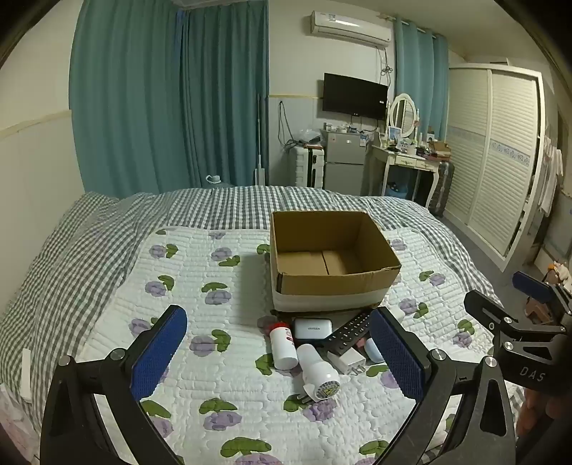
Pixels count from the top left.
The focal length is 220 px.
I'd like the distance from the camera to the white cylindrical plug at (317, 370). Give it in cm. 23.9 cm
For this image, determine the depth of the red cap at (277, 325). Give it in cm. 33.9 cm
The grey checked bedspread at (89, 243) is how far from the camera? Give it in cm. 43.0 cm
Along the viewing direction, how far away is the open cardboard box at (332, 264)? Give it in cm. 48.5 cm
